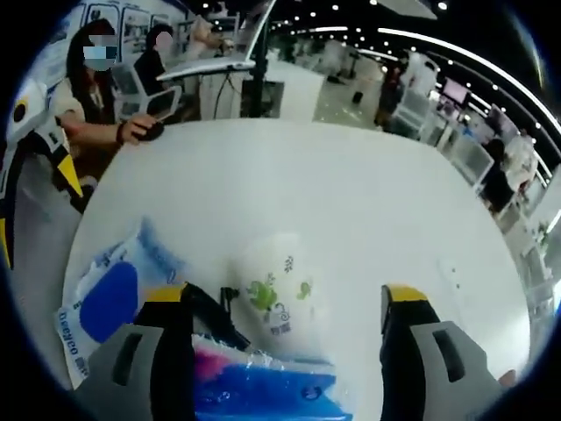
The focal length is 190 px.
Report the depth value at the spot at (371, 145). [millimetres] Digits only. 450
Between the spot at (371, 145) and the spot at (284, 328), how far is it, in millimetres? Digits only. 488
What distance is there between the spot at (177, 147) and the spot at (257, 194), in millimetres? Digits only. 206
2000 millimetres: is the spot at (346, 82) farther than that from the camera? yes
How far away does the spot at (284, 328) sit from the point where this was shot, in millimetres? Digits only. 105
Who's closer to the camera, the spot at (177, 147) or the spot at (287, 283)? spot at (287, 283)
